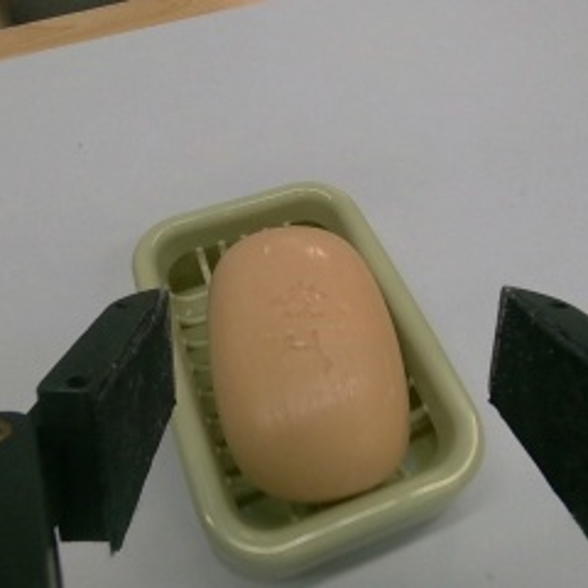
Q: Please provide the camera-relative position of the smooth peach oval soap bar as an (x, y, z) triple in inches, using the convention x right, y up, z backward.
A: (0.3, -0.7, -5.9)
